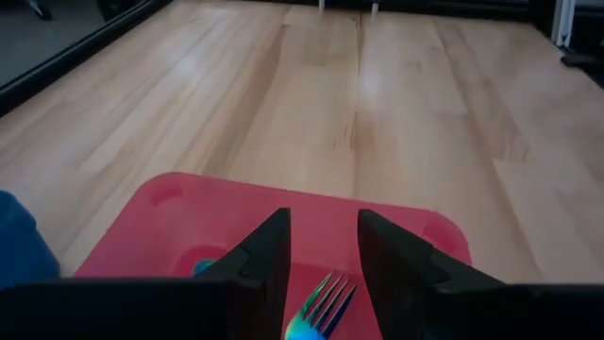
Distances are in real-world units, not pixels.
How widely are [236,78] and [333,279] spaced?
0.299m

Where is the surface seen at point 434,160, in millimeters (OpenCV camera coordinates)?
(131, -13, 305)

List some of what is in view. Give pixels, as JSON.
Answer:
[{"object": "blue fork", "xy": [303, 330]}]

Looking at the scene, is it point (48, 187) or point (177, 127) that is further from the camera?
point (177, 127)

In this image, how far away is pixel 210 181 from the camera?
187 millimetres

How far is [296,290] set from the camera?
207 mm

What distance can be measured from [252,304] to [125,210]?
0.493 feet

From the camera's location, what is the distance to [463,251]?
0.513 feet

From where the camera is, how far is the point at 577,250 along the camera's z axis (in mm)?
237

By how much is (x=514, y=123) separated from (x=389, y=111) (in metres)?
0.147

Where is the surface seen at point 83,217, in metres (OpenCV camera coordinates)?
(-0.178, 0.036, 0.244)

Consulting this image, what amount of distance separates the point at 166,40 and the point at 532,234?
54.2 cm

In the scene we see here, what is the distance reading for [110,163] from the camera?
0.288 meters

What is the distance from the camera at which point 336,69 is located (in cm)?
43.4

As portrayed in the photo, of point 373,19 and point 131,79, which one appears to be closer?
point 131,79

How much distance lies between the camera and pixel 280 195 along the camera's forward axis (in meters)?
0.181

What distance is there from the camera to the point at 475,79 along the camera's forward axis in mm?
425

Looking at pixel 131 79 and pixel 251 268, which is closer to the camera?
pixel 251 268
